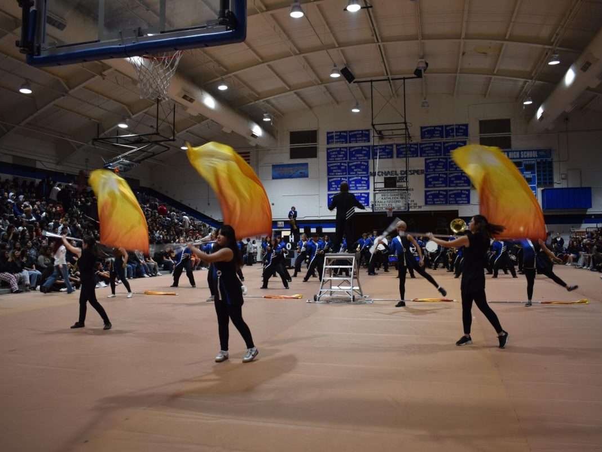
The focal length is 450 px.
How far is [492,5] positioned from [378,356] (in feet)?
55.1

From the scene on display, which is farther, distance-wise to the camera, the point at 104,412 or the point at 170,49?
the point at 170,49

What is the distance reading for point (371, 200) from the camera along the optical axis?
29.4 m

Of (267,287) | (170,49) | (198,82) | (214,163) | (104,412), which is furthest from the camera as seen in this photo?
(198,82)

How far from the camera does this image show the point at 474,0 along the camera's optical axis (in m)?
17.3

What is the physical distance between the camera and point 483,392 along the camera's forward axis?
14.3 ft

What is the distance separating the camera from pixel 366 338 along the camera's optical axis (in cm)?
677

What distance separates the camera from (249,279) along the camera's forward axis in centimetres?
1806

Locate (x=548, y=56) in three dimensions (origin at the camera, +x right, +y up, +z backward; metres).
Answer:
(10.79, 7.39, -20.05)

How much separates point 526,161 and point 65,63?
27.5 m

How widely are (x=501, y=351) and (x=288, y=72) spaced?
20.3 m

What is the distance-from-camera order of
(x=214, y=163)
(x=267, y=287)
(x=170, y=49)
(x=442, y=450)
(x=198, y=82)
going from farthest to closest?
(x=198, y=82), (x=267, y=287), (x=214, y=163), (x=170, y=49), (x=442, y=450)

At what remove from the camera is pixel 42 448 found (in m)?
3.20

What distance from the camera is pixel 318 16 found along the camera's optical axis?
60.0ft

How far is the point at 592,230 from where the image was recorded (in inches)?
1053

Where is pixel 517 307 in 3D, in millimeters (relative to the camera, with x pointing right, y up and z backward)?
(4627, -1747, -9815)

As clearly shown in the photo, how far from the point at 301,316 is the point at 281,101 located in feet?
70.9

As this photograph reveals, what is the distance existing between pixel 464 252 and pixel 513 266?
41.8ft

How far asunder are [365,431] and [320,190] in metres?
27.5

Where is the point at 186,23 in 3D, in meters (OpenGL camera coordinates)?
(-1.60, 2.83, -6.27)

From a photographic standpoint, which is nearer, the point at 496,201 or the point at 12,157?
the point at 496,201

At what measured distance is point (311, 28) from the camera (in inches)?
752

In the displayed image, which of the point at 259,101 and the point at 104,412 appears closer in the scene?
the point at 104,412
